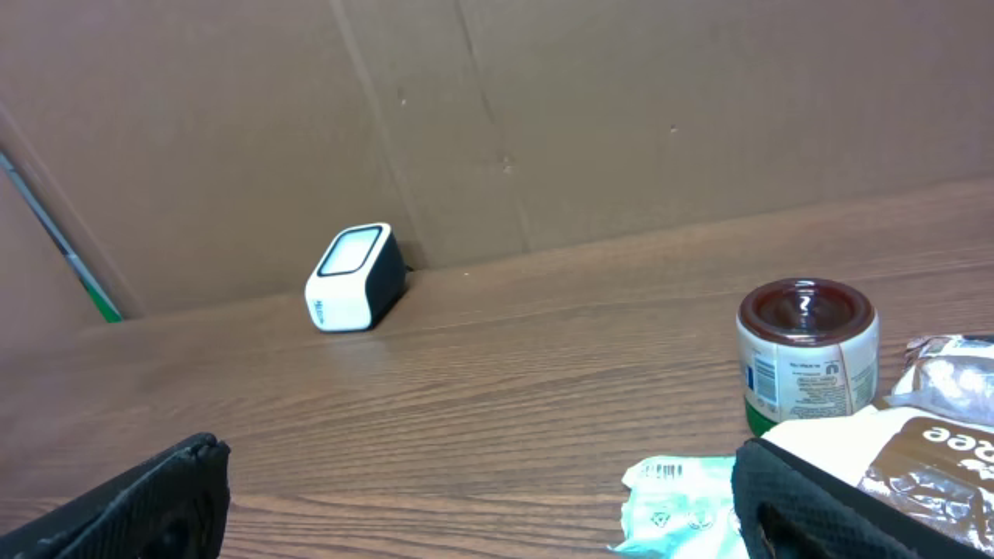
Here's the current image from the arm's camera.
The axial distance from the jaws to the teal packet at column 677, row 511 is 10.1 cm.
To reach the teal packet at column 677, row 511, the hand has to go right.
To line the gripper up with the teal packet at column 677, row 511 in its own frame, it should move 8.8 cm to the right and 13.1 cm down.
